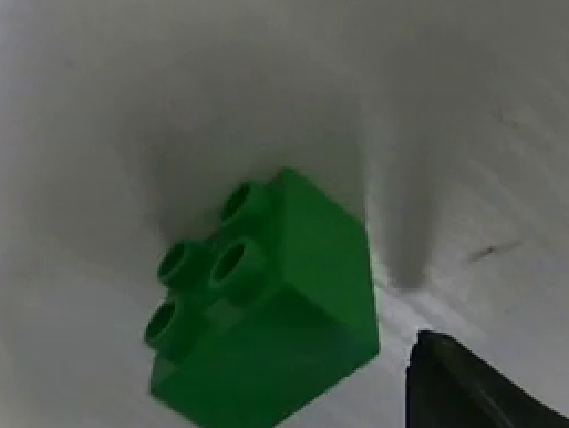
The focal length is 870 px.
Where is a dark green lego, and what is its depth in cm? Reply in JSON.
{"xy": [264, 320], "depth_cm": 13.0}
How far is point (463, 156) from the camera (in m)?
0.142
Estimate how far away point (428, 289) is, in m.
0.159
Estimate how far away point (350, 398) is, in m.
0.177
